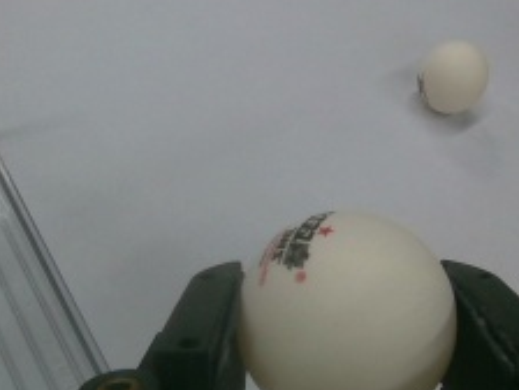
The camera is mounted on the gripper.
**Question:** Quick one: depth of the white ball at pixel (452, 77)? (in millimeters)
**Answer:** 279 mm

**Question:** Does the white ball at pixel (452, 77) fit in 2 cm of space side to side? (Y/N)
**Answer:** N

